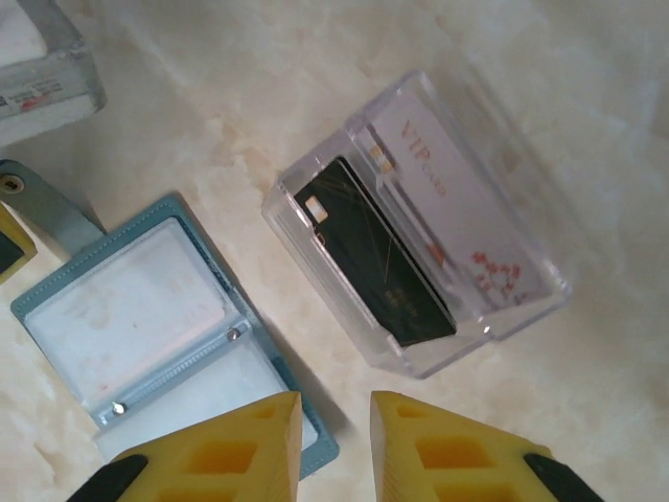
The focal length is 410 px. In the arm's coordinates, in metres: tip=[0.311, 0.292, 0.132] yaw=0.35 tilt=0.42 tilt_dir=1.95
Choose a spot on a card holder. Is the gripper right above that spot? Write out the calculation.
Card holder: at (137, 315)
Spot straight below the gripper: (338, 316)
Gap right in the image ~ -0.101 m
Gap up in the image ~ 0.003 m
Image right, in the arm's axes = (cos(yaw), sin(yaw)) = (cos(0.35), sin(0.35)) = (0.939, 0.343)
Image up, in the arm's axes = (-sin(yaw), cos(yaw)) = (-0.343, 0.939)
Move = gap right * image right + gap up * image up = -0.101 * (0.939, 0.343) + 0.003 * (-0.343, 0.939) = (-0.096, -0.032) m
Goal = tip + move = (0.311, 0.292) + (-0.096, -0.032) = (0.215, 0.260) m
Distance to move = sqrt((-0.096)**2 + (-0.032)**2) = 0.101 m
Lined up (within 0.02 m)? 0.101 >= 0.02, so no
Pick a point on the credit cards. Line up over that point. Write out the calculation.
Credit cards: at (382, 263)
Spot straight below the gripper: (338, 316)
Gap right in the image ~ 0.018 m
Gap up in the image ~ 0.030 m
Image right, in the arm's axes = (cos(yaw), sin(yaw)) = (cos(0.35), sin(0.35)) = (0.939, 0.343)
Image up, in the arm's axes = (-sin(yaw), cos(yaw)) = (-0.343, 0.939)
Move = gap right * image right + gap up * image up = 0.018 * (0.939, 0.343) + 0.030 * (-0.343, 0.939) = (0.007, 0.034) m
Goal = tip + move = (0.311, 0.292) + (0.007, 0.034) = (0.318, 0.326) m
Distance to move = sqrt(0.007**2 + 0.034**2) = 0.035 m
Lined up to begin with (within 0.02 m)? 0.035 >= 0.02, so no
